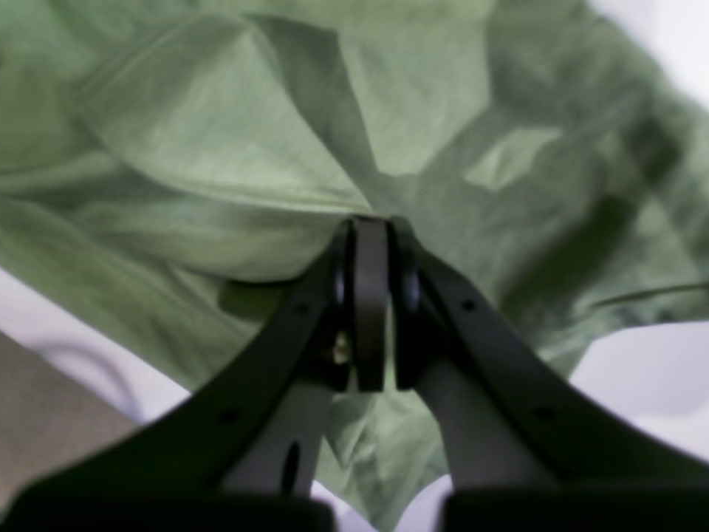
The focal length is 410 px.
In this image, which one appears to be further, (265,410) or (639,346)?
(639,346)

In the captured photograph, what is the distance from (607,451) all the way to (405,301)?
0.049 metres

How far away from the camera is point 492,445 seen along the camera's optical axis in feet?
0.202

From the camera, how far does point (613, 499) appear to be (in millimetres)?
37

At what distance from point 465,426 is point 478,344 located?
0.015 metres

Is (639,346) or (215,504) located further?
(639,346)

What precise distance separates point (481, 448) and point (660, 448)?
25mm

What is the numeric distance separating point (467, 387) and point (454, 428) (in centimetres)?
1.3

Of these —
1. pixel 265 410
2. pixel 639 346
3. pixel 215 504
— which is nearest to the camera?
pixel 215 504

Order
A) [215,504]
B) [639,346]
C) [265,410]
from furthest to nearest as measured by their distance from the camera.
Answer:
[639,346] > [265,410] > [215,504]

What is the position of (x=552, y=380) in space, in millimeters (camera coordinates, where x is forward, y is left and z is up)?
(62, -32, -18)

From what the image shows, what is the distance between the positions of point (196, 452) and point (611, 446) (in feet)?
0.175

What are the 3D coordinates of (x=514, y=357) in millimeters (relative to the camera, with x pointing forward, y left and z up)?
(68, -28, -16)

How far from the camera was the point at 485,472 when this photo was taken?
0.066m

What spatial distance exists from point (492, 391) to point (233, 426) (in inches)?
1.49

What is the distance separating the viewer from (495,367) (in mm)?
65

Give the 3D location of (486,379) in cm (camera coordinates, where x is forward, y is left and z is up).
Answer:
(6.3, -2.1, -1.8)

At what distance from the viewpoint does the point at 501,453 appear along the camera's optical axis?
5.9cm

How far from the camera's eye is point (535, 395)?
0.059 metres

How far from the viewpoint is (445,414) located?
0.270 feet

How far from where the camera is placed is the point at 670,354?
6.56 inches

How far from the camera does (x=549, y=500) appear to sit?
37 millimetres
